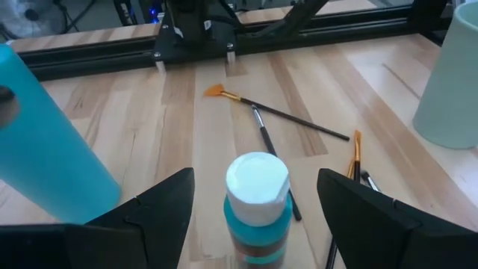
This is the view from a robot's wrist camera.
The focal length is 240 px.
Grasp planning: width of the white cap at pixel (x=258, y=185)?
2.5 centimeters
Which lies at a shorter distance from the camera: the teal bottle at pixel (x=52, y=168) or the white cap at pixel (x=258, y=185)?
the white cap
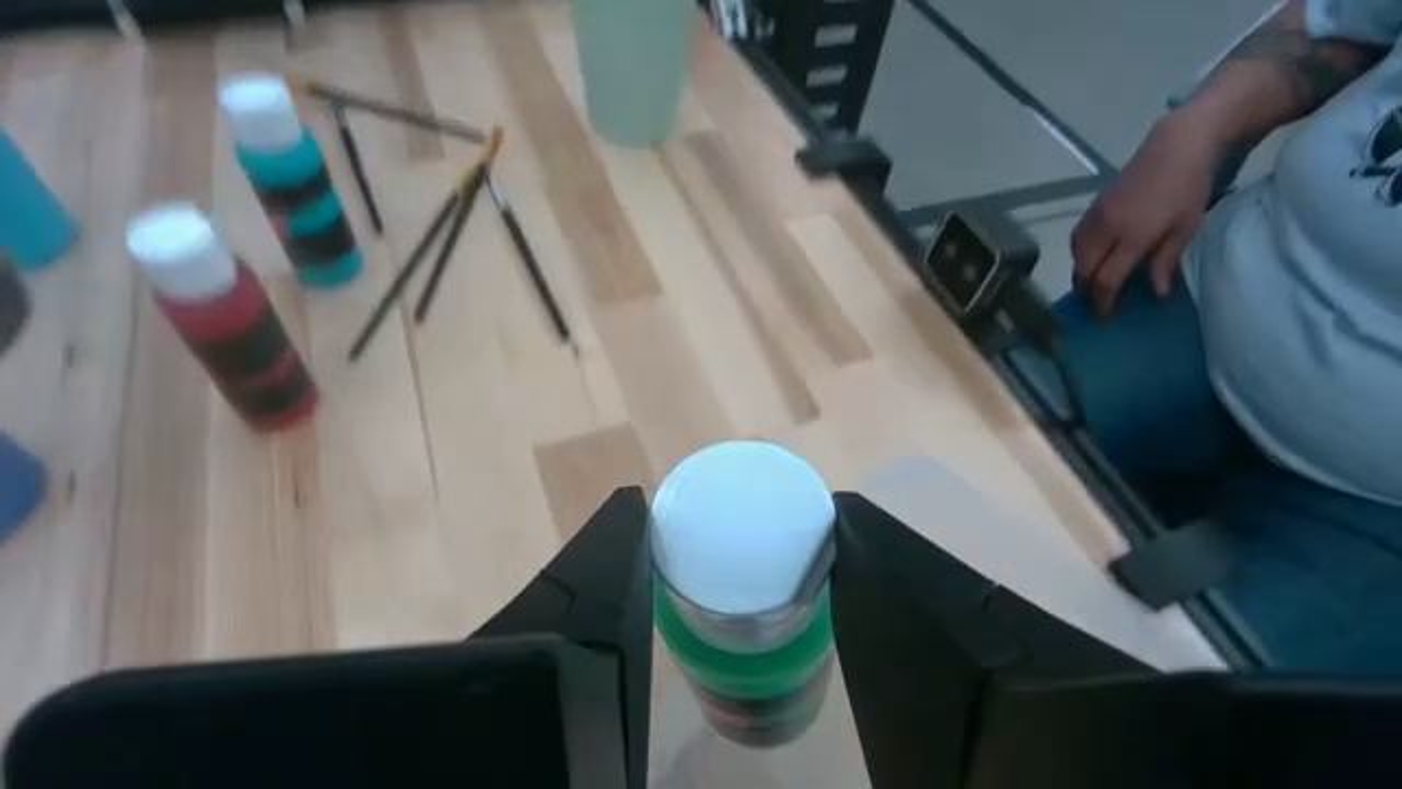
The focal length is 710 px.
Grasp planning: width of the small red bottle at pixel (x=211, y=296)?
3.3 centimeters
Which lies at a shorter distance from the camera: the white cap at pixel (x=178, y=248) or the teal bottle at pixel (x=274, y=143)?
the white cap
